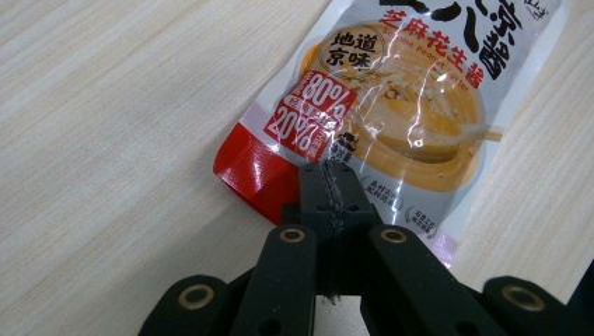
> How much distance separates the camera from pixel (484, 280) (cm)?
Approx. 12.0 cm
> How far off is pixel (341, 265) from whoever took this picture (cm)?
Approx. 7.8 cm
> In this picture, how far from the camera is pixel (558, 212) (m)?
Approx. 0.130 m
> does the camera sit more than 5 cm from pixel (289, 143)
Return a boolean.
True
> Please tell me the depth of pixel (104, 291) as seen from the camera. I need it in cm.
Approx. 10.0 cm
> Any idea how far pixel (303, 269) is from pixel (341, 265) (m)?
Approx. 0.021 m
